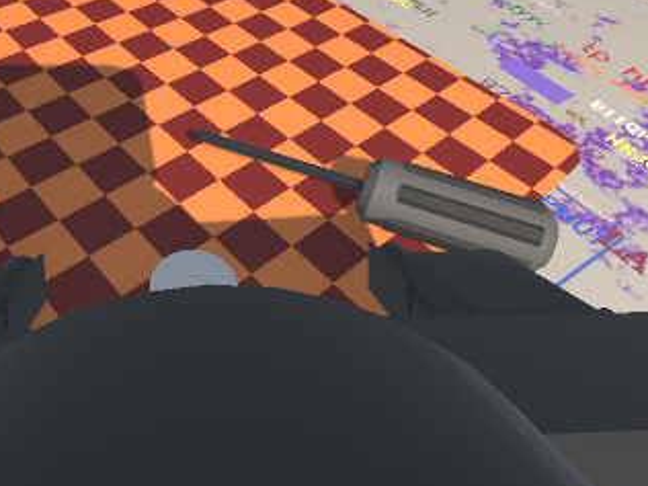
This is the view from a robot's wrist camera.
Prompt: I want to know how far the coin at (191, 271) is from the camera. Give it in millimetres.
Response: 172 mm or so.

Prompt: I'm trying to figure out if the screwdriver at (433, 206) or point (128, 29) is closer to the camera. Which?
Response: The screwdriver at (433, 206) is closest.

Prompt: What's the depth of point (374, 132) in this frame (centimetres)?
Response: Close to 22.8 cm.

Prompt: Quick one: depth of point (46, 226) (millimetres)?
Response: Maybe 172 mm.

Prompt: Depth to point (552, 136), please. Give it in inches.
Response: Estimated at 9.7 in.

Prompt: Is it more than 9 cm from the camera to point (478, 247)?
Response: Yes

